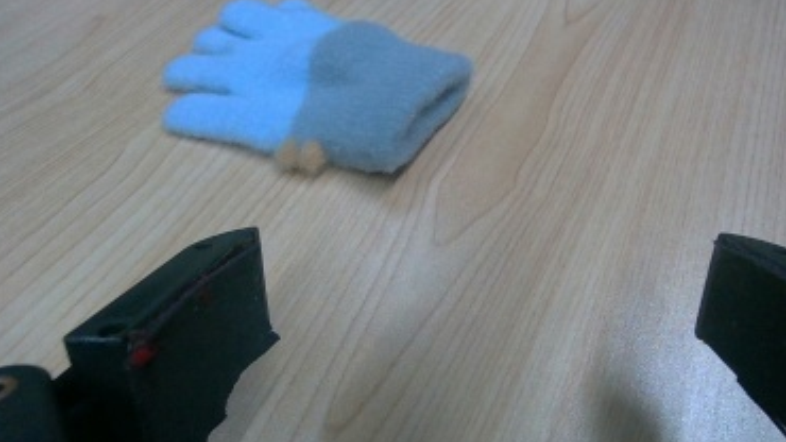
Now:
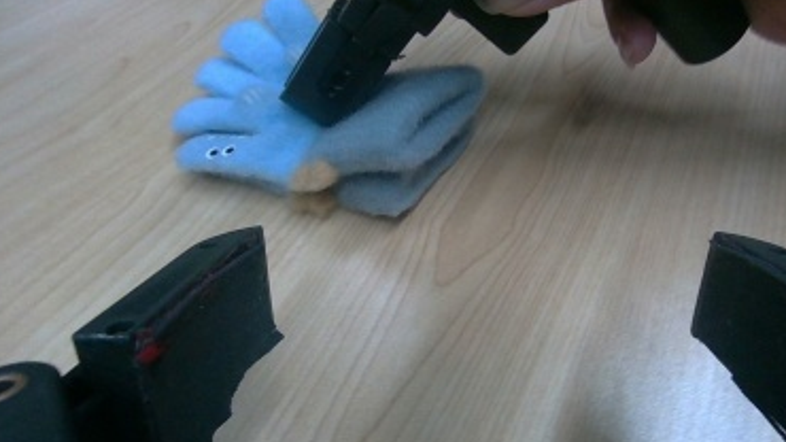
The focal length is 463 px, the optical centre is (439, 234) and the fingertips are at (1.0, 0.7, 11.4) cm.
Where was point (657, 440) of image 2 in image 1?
[669, 399]
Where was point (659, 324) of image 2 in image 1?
[671, 280]
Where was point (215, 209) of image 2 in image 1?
[200, 171]
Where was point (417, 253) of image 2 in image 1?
[414, 212]
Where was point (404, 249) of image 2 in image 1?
[401, 208]
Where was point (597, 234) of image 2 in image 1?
[604, 189]
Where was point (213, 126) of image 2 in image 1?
[198, 99]
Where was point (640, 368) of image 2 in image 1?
[651, 326]
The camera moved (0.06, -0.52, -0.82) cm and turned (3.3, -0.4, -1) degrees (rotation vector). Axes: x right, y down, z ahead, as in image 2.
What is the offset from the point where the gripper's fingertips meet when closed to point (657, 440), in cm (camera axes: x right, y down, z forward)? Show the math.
In image 1: (669, 399)
Lens distortion: small
Without the rotation = (669, 399) rotated by (-3.3, 0.4, 1) degrees = (675, 435)
Disparity in x = 675 - 657 = 18 px
Pixels from centre = 675 - 439 = 236 px
Depth = (focal length * move right - pixels from centre * move ahead) / disparity = (463 * 0.06 - 236 * (-0.82)) / 18 = (27.78 - (-193.52)) / 18 = 221.3 / 18 = 12.3 cm
Right of the camera = (x - centre x) * depth / focal length = (657 - 439) * 12.3 / 463 = 5.8 cm
Down from the camera = (y - centre y) * depth / focal length = (440 - 234) * 12.3 / 463 = 5.5 cm
Offset = (right, down, depth) - fingertips = (5.8, 5.5, 12.3) - (1.0, 0.7, 11.4) = (4.8, 4.8, 0.9) cm
Between the fingers? no
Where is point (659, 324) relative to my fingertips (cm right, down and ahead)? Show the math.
In image 1: (671, 280)
Lens distortion: small
Without the rotation = (671, 280) rotated by (-3.3, 0.4, 1) degrees = (676, 311)
Disparity in x = 676 - 659 = 17 px
Pixels from centre = 676 - 439 = 237 px
Depth = (focal length * move right - pixels from centre * move ahead) / disparity = (463 * 0.06 - 237 * (-0.82)) / 17 = (27.78 - (-194.34)) / 17 = 222.12 / 17 = 13.1 cm
Right of the camera = (x - centre x) * depth / focal length = (659 - 439) * 13.1 / 463 = 6.2 cm
Down from the camera = (y - centre y) * depth / focal length = (324 - 234) * 13.1 / 463 = 2.5 cm
Offset = (right, down, depth) - fingertips = (6.2, 2.5, 13.1) - (1.0, 0.7, 11.4) = (5.2, 1.8, 1.7) cm
Between the fingers? no
